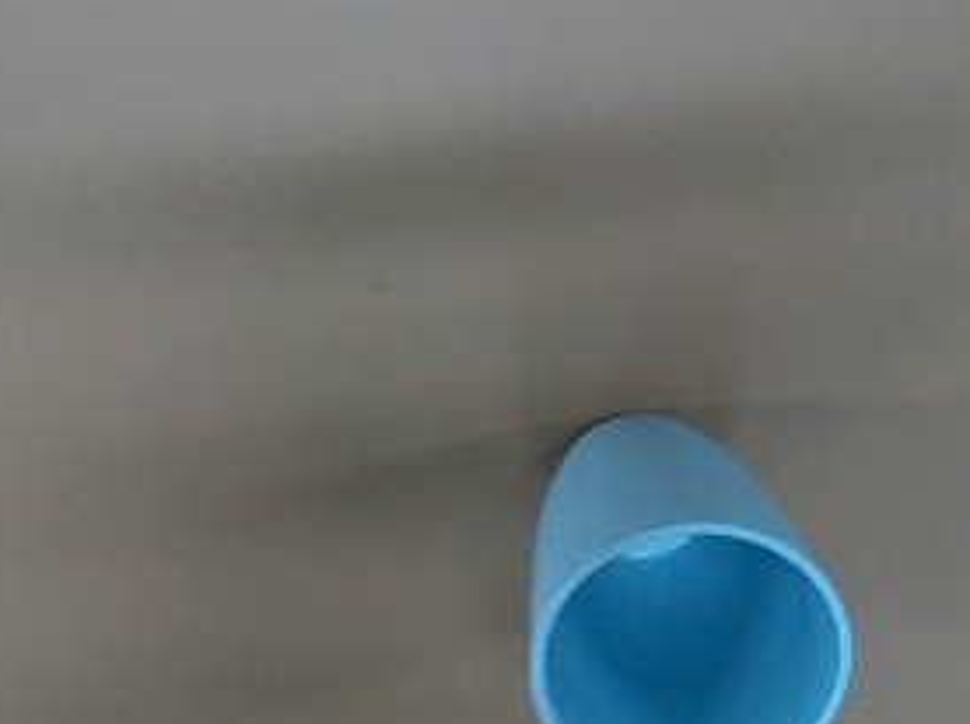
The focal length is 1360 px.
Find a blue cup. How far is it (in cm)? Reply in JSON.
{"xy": [688, 627], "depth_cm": 40.8}
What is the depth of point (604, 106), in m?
0.393
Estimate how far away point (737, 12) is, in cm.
38.4
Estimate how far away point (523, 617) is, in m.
0.447
